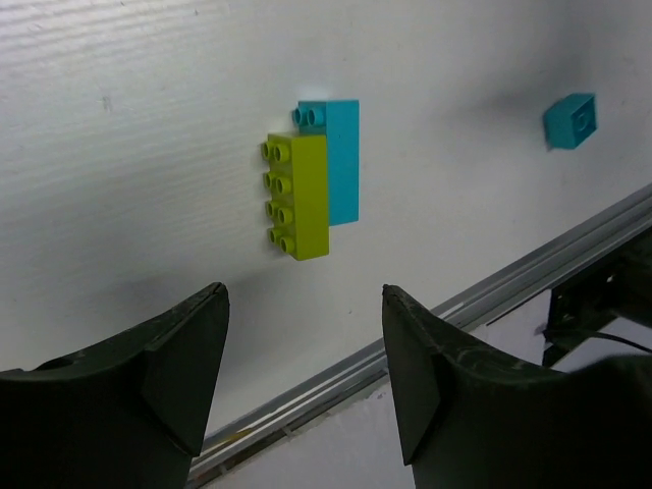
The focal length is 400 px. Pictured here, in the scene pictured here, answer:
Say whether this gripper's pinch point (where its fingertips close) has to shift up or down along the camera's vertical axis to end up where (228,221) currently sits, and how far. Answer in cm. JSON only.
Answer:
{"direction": "up", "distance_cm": 3.1}

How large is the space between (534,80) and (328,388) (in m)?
0.28

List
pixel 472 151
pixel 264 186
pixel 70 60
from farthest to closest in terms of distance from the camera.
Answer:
pixel 472 151, pixel 264 186, pixel 70 60

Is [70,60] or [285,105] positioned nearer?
[70,60]

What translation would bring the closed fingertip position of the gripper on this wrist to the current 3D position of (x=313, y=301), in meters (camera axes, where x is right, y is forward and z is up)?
(0.002, 0.114, -0.018)

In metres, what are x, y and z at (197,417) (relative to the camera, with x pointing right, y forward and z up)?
(-0.034, 0.113, -0.048)

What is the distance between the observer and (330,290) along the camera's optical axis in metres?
0.27

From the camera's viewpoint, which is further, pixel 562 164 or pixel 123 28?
pixel 562 164

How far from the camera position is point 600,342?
502 mm

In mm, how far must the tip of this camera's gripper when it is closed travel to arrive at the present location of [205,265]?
91

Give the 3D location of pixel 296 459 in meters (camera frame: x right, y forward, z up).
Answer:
(-0.016, 0.298, -0.159)

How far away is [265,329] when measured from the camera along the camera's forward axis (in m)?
0.25

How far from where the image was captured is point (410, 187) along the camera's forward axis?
0.27 metres

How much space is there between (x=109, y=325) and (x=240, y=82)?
14.1 cm

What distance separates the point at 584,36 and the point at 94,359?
1.283ft

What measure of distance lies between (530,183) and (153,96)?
0.30 meters

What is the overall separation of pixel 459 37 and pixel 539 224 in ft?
0.63

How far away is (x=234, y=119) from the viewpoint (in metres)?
0.20

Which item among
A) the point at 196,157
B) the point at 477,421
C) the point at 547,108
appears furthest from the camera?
the point at 547,108

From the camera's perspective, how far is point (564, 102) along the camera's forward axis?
0.31 meters

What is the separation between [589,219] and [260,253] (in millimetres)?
351

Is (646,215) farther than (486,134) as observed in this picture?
Yes

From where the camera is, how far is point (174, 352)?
96 mm

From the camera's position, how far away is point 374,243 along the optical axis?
0.27 m

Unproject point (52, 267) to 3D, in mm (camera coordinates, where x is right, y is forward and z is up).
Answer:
(-123, 184, -9)

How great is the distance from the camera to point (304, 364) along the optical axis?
0.28m

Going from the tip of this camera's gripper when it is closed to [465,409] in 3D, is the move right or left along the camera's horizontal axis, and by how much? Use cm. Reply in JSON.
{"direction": "right", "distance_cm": 2.9}
